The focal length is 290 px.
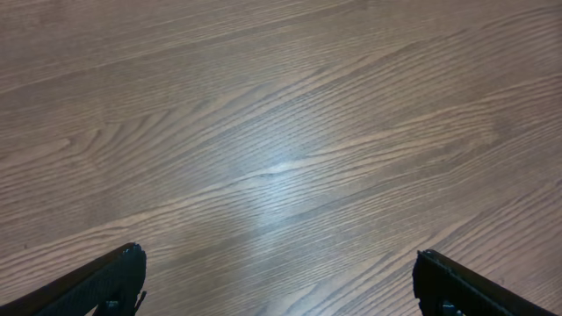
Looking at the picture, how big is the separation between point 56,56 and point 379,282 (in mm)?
536

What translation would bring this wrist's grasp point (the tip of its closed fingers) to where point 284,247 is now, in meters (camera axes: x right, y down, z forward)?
(0.005, 0.082, 0.278)

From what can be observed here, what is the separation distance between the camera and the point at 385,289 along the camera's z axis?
0.38 meters

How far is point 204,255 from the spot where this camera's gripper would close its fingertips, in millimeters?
294

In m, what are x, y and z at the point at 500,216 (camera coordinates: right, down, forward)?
(0.324, 0.086, 0.420)

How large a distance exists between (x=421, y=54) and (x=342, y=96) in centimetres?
16.1

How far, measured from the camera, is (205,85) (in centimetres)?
40.6

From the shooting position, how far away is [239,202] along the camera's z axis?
37.7 cm

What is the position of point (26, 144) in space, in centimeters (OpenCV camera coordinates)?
(-32.5, -1.8, 36.0)

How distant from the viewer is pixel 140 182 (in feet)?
1.20

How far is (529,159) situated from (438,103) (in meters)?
0.17

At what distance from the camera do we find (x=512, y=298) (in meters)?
0.06

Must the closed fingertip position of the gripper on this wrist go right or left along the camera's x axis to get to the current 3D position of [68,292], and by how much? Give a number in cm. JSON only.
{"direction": "left", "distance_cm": 4.6}

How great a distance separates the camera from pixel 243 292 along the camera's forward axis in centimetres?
35.5

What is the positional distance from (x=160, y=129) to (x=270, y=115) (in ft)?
0.49

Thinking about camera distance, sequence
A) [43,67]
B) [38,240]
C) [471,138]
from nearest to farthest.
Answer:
[38,240], [43,67], [471,138]

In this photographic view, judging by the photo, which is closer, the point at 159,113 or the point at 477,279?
the point at 477,279

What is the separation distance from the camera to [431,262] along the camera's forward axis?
0.281ft

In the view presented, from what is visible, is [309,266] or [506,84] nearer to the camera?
[309,266]

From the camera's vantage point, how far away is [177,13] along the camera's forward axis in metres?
0.42

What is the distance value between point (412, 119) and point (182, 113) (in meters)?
0.34

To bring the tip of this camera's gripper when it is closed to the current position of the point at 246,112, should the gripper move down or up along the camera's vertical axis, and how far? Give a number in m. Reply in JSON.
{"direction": "up", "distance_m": 0.099}

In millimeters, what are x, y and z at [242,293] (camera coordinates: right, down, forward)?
(-49, 168, 354)

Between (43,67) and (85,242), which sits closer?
(85,242)

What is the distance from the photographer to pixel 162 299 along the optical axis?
0.34 metres

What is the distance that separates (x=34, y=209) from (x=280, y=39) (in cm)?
39.7

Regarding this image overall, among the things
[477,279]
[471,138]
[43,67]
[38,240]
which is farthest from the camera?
[471,138]
